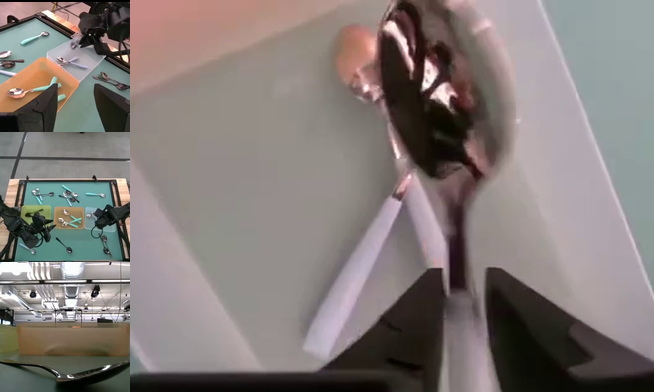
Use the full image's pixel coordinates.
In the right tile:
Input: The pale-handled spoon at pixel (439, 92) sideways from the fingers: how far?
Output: Left: 1.0 centimetres.
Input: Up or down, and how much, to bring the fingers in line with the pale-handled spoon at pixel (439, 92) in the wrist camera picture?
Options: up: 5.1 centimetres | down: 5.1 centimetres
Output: up: 5.1 centimetres
